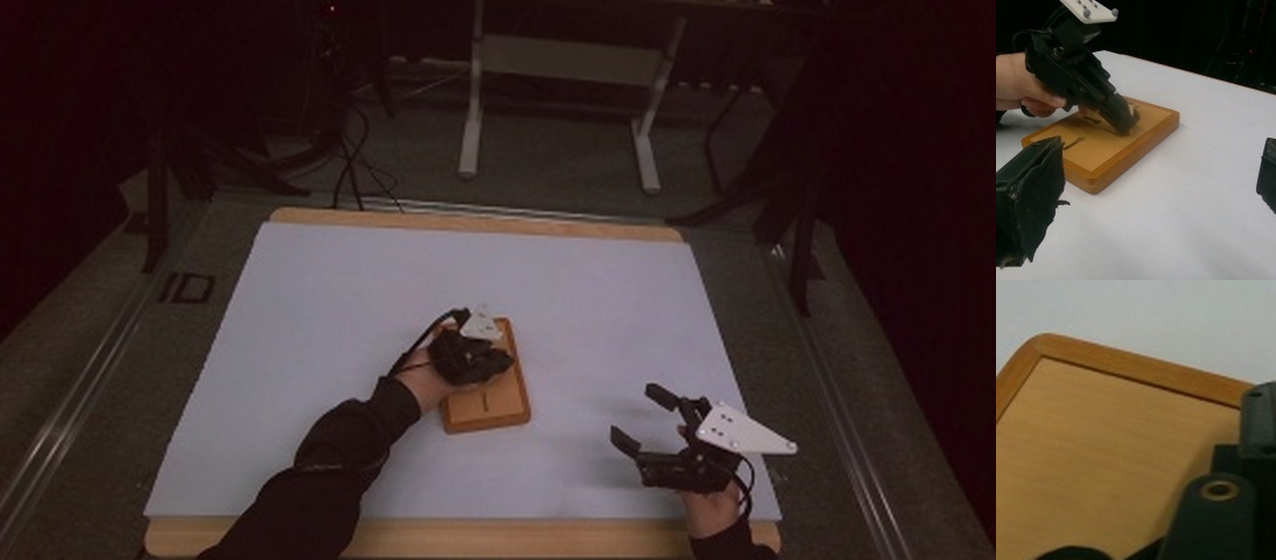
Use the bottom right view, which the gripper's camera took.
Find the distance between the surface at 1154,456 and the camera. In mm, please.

129 mm

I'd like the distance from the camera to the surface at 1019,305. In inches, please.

7.5 in

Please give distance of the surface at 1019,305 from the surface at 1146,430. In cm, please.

8.8 cm

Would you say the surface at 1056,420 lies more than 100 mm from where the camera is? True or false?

True

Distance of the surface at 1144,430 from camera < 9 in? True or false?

True

